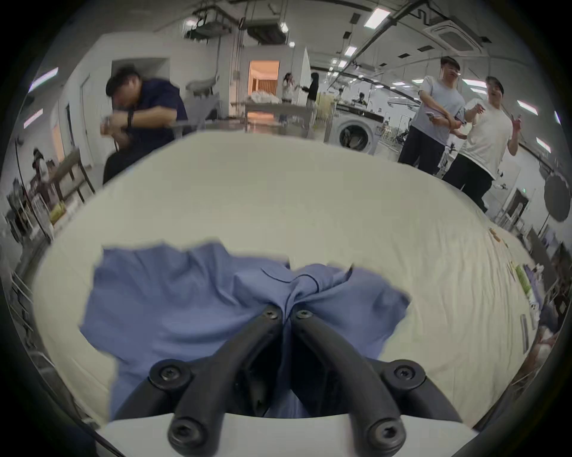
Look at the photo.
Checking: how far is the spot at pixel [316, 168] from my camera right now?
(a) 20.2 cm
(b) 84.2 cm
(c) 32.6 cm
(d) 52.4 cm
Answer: d
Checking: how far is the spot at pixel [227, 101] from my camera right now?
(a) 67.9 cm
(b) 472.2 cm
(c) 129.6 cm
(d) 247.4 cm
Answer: b
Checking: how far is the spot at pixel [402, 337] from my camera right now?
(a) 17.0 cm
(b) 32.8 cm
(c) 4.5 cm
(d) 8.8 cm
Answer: a
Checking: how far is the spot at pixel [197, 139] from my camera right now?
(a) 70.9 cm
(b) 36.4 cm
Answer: a
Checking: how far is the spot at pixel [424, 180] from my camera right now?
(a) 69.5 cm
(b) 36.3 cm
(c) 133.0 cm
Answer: a
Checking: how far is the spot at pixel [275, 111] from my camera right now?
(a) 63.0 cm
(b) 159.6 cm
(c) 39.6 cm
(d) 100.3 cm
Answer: b
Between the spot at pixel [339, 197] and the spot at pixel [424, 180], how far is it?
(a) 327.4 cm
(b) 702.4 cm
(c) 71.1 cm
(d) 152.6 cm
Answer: c
